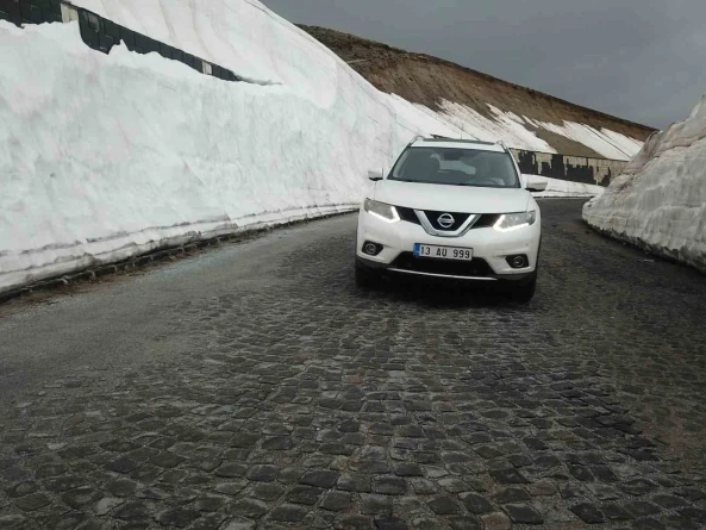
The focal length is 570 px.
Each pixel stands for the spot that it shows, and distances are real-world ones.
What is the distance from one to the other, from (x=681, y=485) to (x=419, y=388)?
1.55 meters

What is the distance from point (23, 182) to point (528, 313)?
19.3 ft

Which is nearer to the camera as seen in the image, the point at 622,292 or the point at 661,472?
the point at 661,472

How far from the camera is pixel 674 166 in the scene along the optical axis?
1019cm

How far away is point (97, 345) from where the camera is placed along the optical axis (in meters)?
4.54

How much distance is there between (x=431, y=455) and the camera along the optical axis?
2793mm

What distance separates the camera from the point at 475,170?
7.01 metres

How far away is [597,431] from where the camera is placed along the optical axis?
3069 mm

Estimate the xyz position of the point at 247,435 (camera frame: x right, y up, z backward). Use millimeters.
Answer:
(-543, -877, -2996)

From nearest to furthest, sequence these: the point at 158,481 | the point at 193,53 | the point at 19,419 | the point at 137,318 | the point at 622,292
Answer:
the point at 158,481 < the point at 19,419 < the point at 137,318 < the point at 622,292 < the point at 193,53

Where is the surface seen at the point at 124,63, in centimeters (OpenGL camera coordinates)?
(-411, 363, -1057)

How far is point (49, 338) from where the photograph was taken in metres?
4.75

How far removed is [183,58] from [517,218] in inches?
415

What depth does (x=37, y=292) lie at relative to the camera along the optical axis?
6.23m

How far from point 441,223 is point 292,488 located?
143 inches

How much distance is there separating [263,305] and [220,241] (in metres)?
5.14

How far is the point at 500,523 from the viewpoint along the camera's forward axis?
7.44 feet

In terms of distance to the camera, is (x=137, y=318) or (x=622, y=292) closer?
(x=137, y=318)

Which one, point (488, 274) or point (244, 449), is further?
point (488, 274)

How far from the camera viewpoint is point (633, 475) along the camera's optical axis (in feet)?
8.60

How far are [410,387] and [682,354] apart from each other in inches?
93.3

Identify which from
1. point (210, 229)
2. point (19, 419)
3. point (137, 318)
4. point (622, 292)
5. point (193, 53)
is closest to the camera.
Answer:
point (19, 419)

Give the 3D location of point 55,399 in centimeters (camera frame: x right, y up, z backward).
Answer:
(-176, -80, -351)
